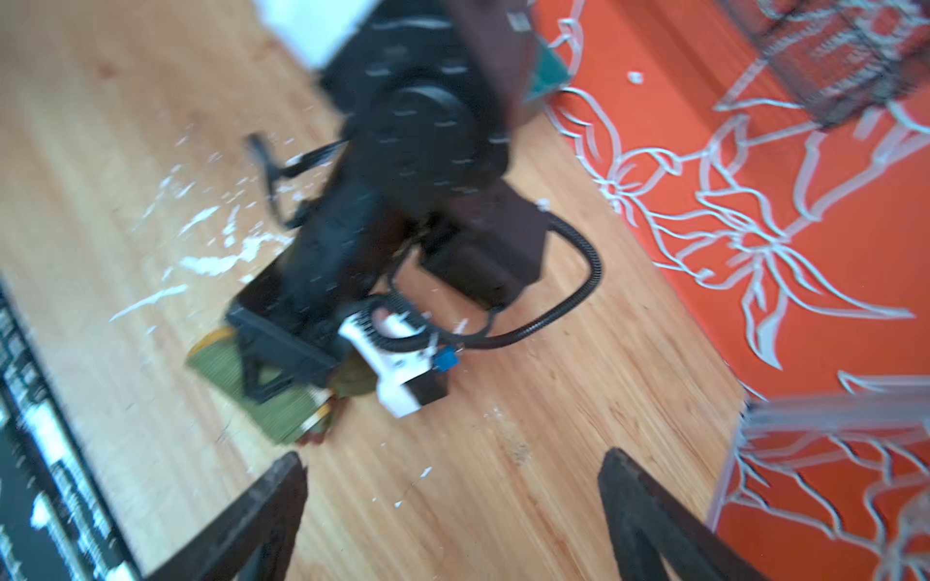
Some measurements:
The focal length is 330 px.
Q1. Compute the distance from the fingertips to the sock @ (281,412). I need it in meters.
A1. 0.196 m

